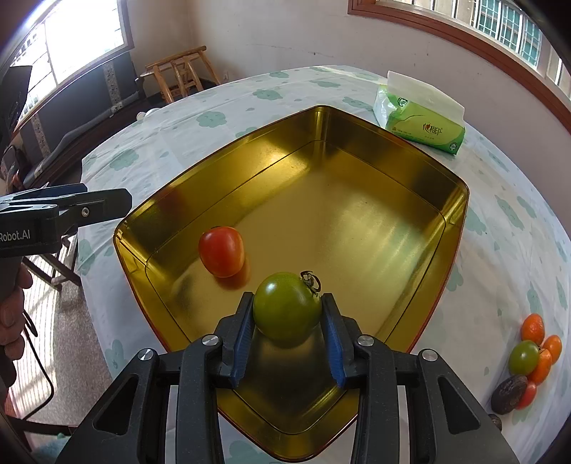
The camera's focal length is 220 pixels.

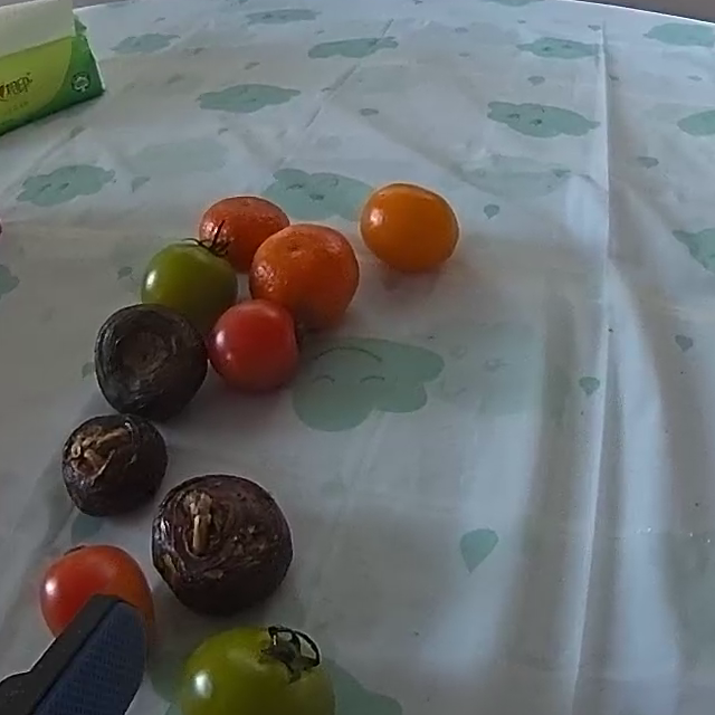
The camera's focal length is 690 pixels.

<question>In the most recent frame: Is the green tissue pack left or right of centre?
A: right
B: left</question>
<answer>B: left</answer>
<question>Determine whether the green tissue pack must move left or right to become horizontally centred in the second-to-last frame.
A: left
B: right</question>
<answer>A: left</answer>
